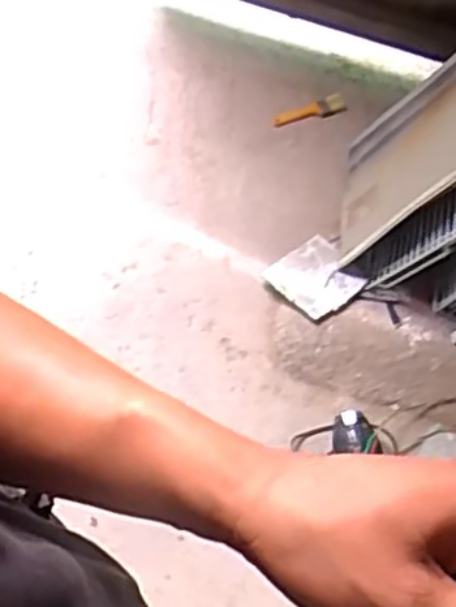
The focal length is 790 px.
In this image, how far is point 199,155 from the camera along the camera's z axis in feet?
5.52

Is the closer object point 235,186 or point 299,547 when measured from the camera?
point 299,547

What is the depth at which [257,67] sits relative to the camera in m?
1.79

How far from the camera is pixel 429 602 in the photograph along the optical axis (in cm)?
27.6

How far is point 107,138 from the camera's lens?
5.674 ft

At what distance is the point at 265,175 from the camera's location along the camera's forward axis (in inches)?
65.27

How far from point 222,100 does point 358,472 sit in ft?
5.00

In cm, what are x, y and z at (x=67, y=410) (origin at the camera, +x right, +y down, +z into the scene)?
(-6.8, 4.5, 33.1)

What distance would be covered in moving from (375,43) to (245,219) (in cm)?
52.1

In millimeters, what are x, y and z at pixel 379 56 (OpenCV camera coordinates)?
(341, -557, 1778)

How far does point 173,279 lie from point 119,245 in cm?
14.2

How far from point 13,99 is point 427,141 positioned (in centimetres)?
101.7

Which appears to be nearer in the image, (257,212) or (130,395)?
(130,395)

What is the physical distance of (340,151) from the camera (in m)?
1.68

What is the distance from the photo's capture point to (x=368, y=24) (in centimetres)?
172.5

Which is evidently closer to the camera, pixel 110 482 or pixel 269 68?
pixel 110 482

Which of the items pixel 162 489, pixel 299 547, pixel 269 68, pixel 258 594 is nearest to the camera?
pixel 299 547

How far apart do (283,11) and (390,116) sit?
1.284 ft

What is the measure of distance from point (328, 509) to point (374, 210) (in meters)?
1.28

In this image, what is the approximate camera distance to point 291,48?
6.096 feet

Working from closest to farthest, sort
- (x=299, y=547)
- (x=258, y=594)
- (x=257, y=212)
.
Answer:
(x=299, y=547)
(x=258, y=594)
(x=257, y=212)

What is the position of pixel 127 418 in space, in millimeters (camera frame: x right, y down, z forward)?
(-41, 47, 324)

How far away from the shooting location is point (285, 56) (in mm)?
1840
